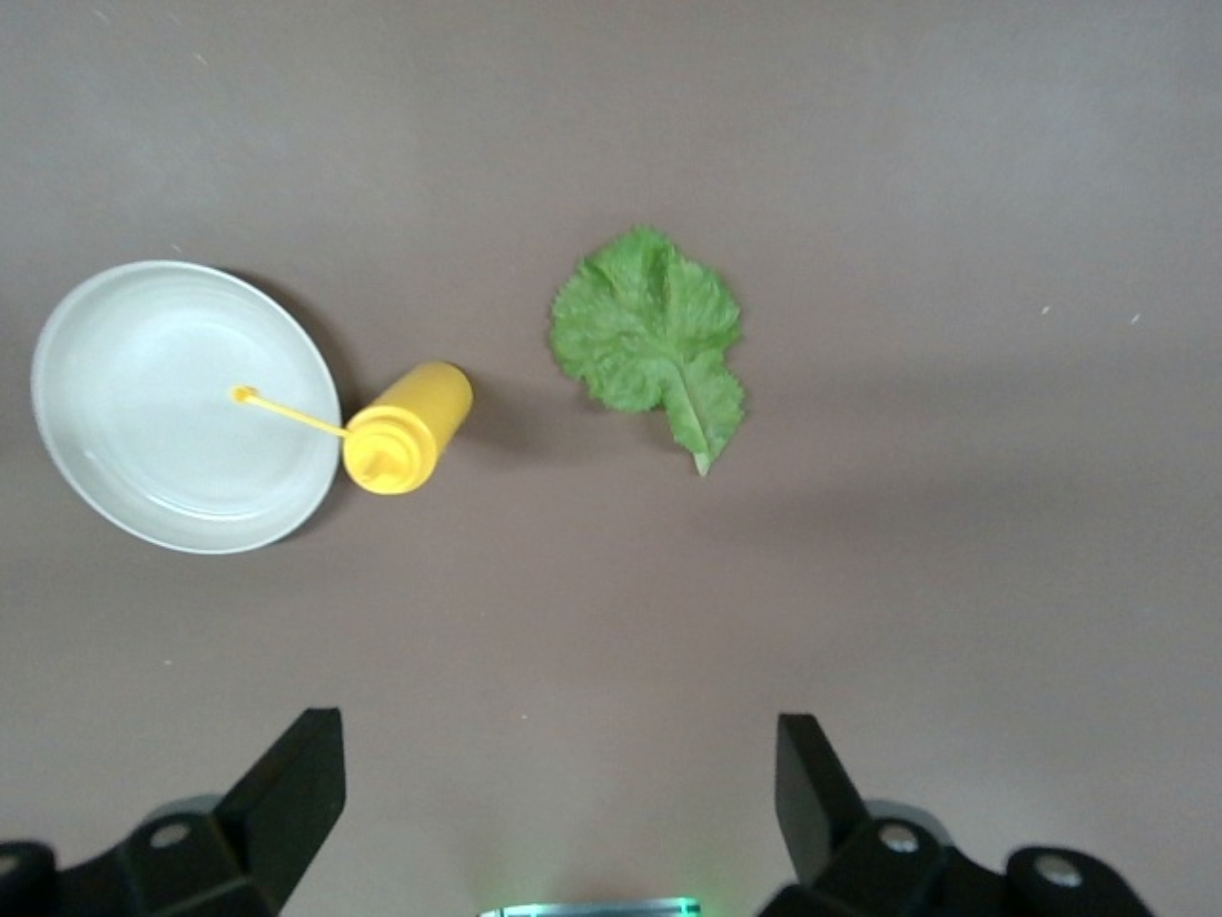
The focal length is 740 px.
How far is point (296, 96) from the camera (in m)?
0.451
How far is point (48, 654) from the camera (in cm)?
56.0
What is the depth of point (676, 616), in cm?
56.0
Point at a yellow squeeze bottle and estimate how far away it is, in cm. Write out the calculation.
Pixel: (396, 440)
Edges: (379, 397), (438, 457)
Span in the image = √((438 − 379)² + (457 − 397)²) = 84 px
Physical span ≈ 4.4 cm
Depth = focal length × physical span ÷ span in the image = 740 × 4.4 ÷ 84 = 38.8 cm
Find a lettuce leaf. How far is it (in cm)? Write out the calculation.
Pixel: (642, 316)
Edges: (573, 276), (744, 398)
Span in the image = √((744 − 573)² + (398 − 276)²) = 210 px
Physical span ≈ 14.0 cm
Depth = focal length × physical span ÷ span in the image = 740 × 14.0 ÷ 210 = 49.3 cm
